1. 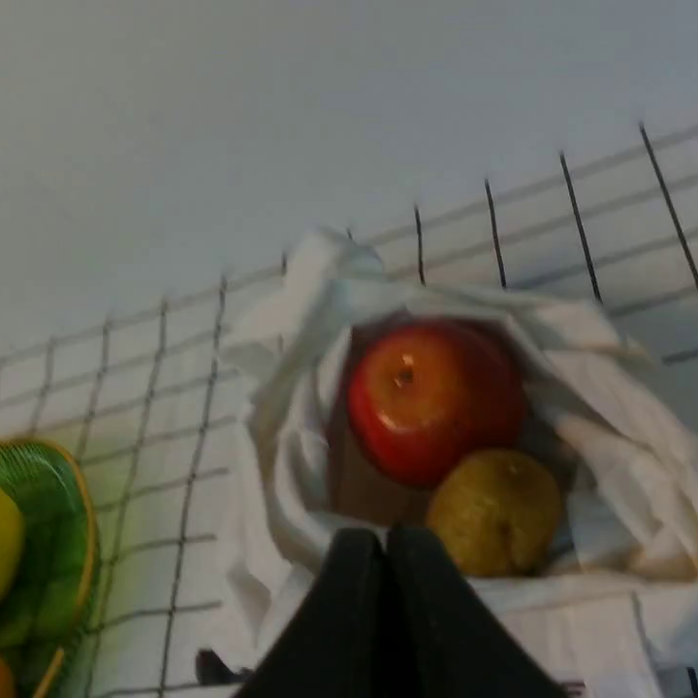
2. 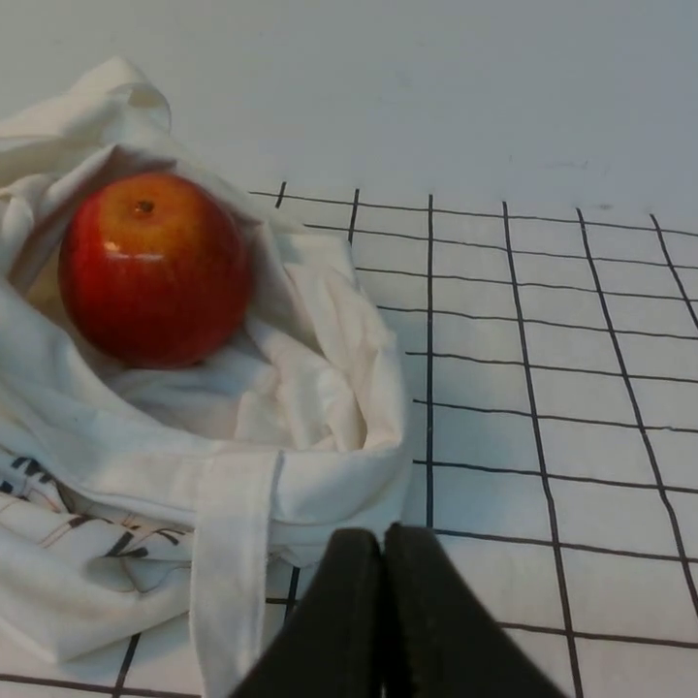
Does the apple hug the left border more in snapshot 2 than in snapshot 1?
yes
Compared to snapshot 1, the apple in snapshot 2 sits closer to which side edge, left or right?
left
